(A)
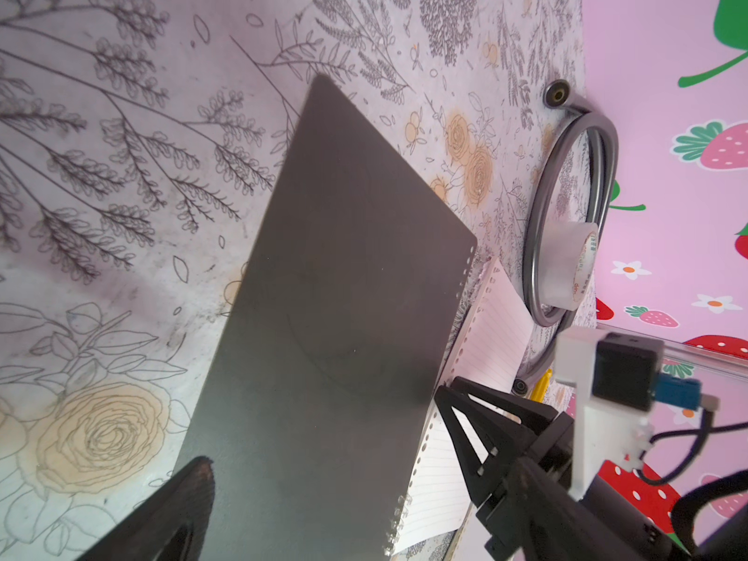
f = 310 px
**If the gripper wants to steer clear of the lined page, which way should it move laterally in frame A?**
left

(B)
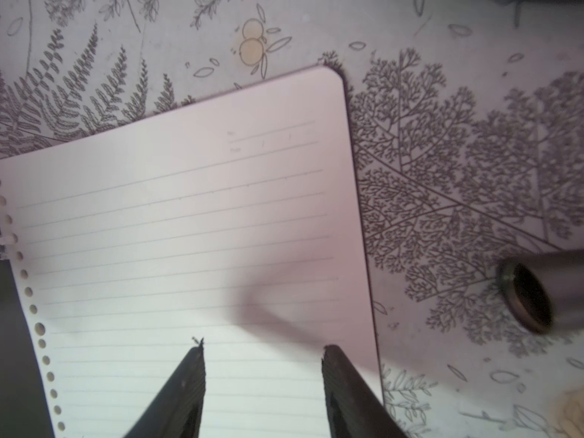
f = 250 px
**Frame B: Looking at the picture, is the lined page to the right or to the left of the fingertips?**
left

